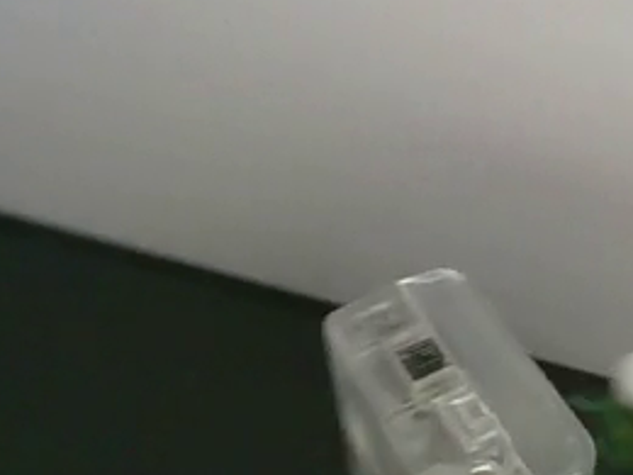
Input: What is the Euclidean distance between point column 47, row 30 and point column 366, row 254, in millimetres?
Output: 243 mm
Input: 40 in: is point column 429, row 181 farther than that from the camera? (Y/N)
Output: N
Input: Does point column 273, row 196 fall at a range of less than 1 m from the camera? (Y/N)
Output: Y
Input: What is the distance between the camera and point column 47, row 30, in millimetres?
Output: 561 mm
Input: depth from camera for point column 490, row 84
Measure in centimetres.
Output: 56.7 cm
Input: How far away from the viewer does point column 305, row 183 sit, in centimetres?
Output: 62.3 cm
